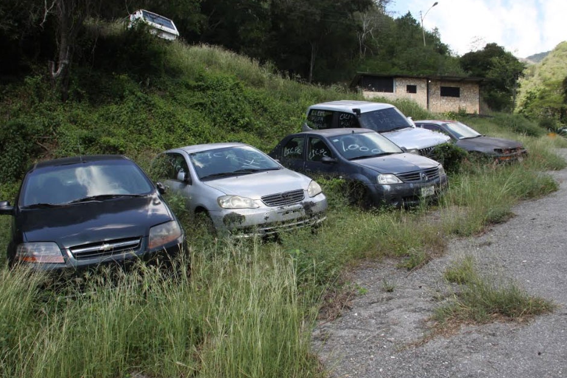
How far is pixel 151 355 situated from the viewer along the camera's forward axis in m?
4.06

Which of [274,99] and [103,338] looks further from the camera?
[274,99]

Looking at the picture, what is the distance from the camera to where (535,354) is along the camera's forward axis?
376 centimetres

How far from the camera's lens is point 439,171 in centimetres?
949

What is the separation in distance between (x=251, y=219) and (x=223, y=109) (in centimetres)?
1014

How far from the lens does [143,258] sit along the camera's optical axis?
5.23m

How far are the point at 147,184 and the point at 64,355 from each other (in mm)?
3425

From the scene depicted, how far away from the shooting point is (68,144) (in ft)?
41.8

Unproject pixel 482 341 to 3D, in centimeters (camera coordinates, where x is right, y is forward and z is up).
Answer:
(156, 403, -120)

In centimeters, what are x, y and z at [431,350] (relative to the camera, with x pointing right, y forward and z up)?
(114, 398, -125)

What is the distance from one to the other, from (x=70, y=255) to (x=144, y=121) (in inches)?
401

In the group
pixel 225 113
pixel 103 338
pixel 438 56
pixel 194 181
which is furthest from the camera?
pixel 438 56

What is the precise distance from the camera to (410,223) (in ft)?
23.9

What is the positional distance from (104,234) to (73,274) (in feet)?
1.74

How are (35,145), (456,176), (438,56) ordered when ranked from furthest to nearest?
1. (438,56)
2. (35,145)
3. (456,176)

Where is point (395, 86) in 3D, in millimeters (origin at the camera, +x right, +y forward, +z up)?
(8942, 40908, 8145)

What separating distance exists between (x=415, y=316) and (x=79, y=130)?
36.4ft

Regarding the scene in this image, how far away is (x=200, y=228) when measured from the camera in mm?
7331

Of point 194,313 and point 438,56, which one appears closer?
point 194,313

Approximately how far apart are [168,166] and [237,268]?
485cm

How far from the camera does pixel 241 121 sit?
639 inches

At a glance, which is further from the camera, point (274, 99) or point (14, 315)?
point (274, 99)

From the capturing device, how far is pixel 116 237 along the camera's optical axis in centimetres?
526
